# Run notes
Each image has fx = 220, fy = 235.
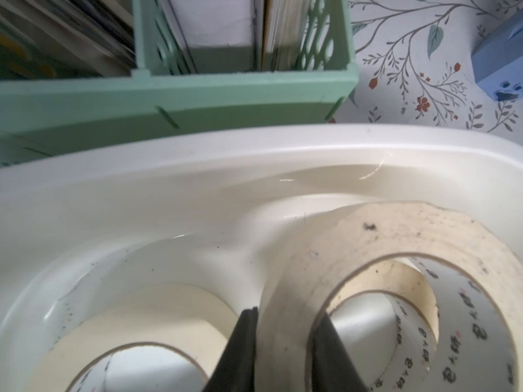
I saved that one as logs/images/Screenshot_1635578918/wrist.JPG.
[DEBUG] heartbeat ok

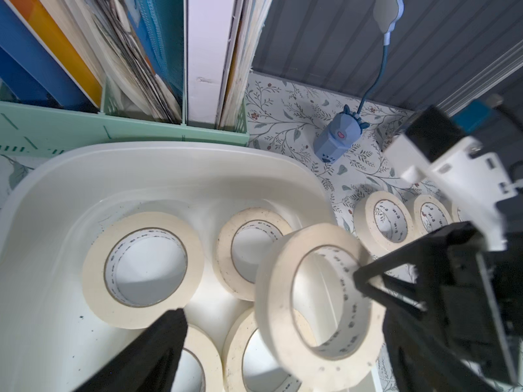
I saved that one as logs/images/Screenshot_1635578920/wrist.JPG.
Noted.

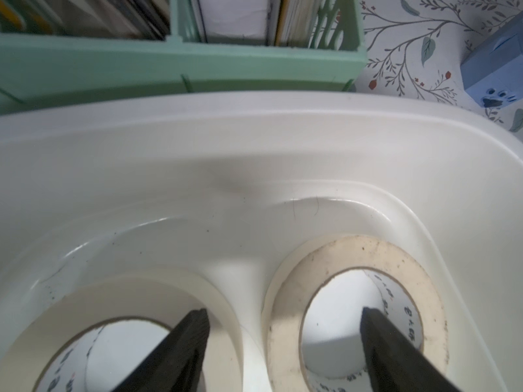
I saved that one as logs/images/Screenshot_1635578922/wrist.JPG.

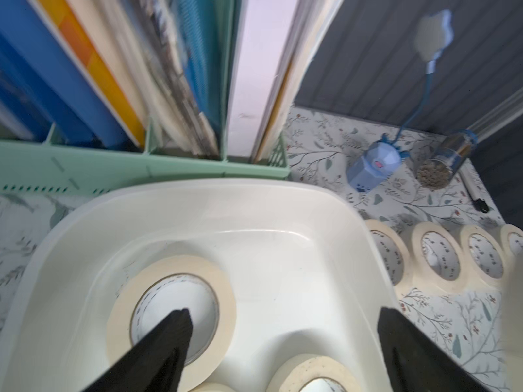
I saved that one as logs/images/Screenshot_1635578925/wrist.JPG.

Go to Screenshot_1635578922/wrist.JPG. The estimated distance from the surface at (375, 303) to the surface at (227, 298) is 4.5 inches.
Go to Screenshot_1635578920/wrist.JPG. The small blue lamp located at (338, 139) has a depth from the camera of 15.4 inches.
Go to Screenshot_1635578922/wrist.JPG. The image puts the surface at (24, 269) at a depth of 6.0 inches.
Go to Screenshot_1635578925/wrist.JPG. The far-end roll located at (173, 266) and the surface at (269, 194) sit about 5.1 inches from each other.
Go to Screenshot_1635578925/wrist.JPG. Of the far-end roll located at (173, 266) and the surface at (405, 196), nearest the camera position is the far-end roll located at (173, 266).
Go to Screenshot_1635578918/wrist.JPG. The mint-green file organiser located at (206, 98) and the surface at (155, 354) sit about 6.2 inches from each other.
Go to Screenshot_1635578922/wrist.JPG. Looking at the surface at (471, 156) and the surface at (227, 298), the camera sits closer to the surface at (471, 156).
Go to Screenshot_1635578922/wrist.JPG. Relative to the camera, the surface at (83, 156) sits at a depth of 3.6 inches.
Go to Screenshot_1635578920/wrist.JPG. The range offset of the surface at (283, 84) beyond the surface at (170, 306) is 9.5 inches.
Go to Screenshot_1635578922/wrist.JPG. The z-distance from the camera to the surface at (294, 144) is 4.2 inches.
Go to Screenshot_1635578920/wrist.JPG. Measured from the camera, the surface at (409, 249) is 5.5 inches away.
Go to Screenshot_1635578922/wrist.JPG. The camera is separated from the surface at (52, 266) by 6.1 inches.
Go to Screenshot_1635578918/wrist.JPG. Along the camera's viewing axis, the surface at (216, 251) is 6.4 inches out.
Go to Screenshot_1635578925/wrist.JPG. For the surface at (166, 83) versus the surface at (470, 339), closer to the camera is the surface at (166, 83).
